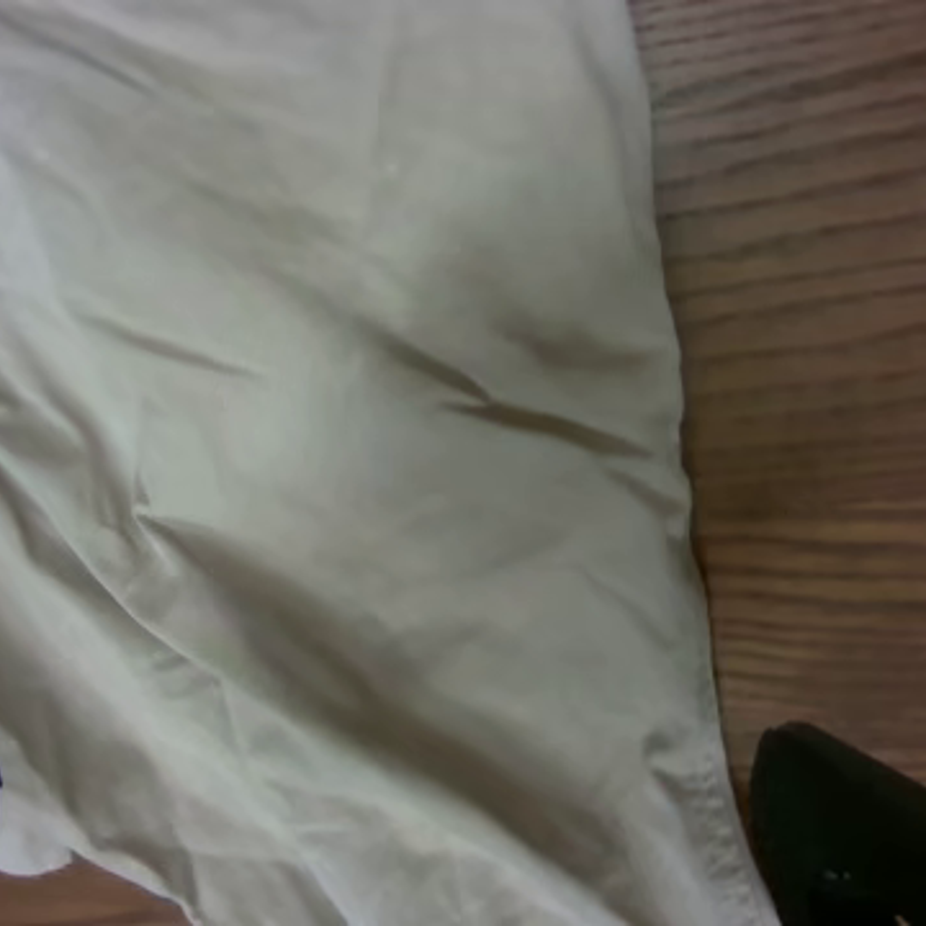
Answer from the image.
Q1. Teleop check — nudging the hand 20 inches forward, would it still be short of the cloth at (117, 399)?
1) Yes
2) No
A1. 2)

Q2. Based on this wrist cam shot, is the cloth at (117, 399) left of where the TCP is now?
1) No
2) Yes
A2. 2)

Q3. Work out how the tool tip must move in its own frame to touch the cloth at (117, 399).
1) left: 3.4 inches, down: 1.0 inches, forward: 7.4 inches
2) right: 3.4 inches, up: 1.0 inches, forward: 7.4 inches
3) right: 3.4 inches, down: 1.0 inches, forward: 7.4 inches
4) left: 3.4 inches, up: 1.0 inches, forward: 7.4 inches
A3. 1)

